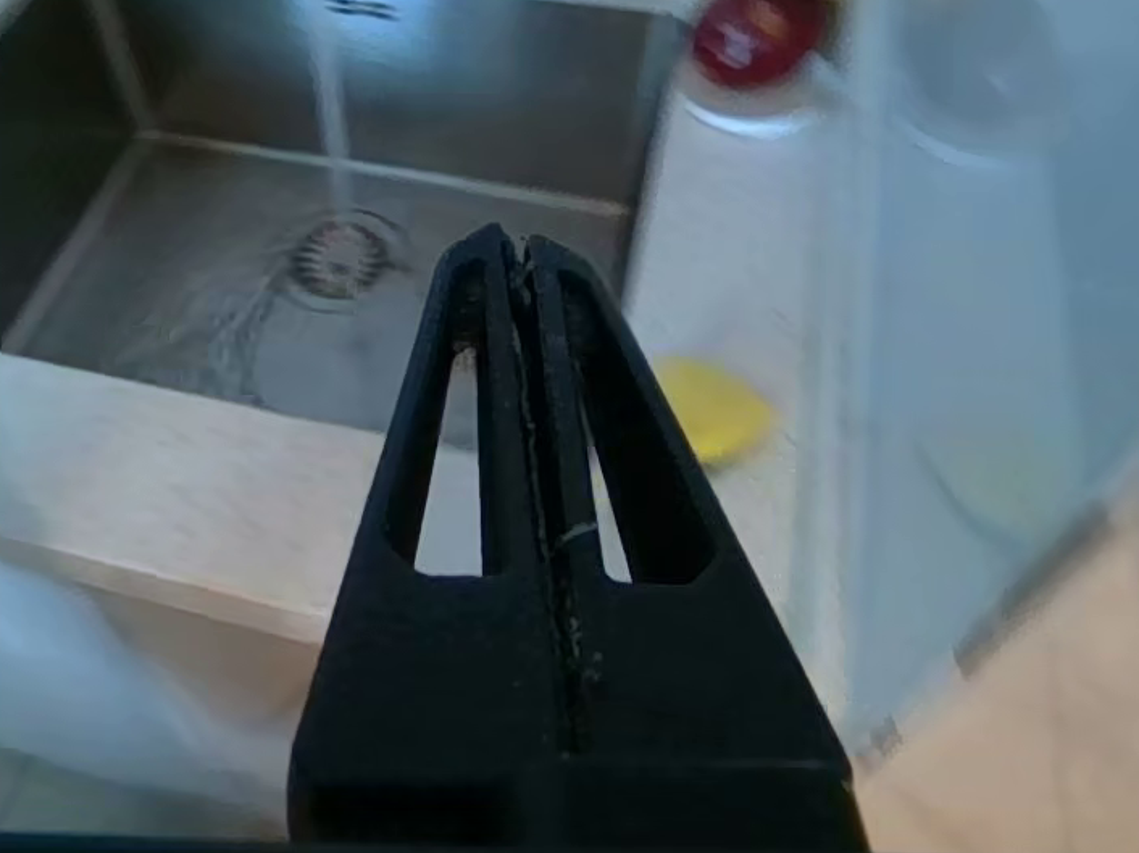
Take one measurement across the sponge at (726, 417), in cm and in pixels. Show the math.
Physical size ~ 6.1 cm
Edges: (697, 360), (749, 459)
Size in pixels = sqrt((749 - 697)**2 + (459 - 360)**2) = 112 px
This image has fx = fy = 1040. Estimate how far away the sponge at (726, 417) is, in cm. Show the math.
Depth = focal length * physical size / size in pixels = 1040 * 6.1 / 112 = 56.6 cm
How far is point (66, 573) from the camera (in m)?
0.524
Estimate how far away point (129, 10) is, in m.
0.915
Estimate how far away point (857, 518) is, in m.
0.458
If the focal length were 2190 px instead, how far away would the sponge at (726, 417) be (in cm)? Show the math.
Depth = focal length * physical size / size in pixels = 2190 * 6.1 / 112 = 119.3 cm
